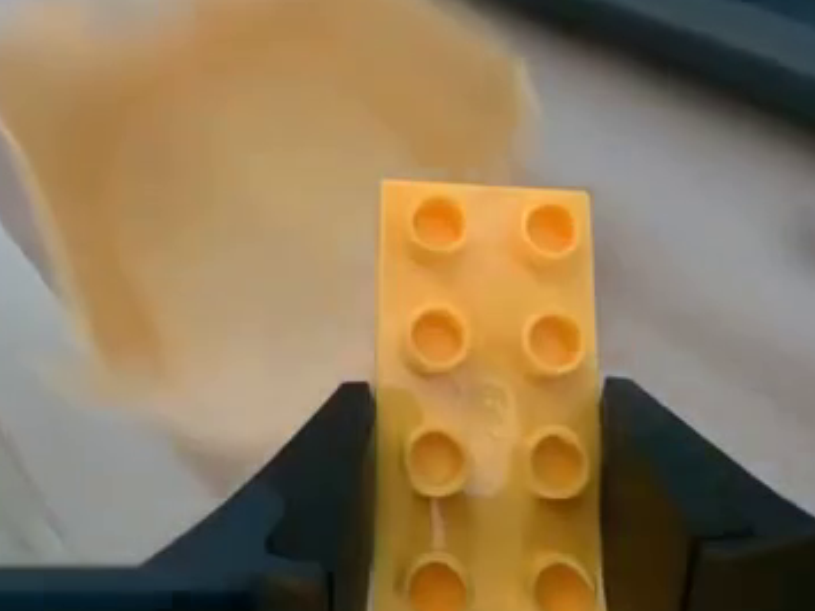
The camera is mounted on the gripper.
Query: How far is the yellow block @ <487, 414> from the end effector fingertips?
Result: 0.6 inches.
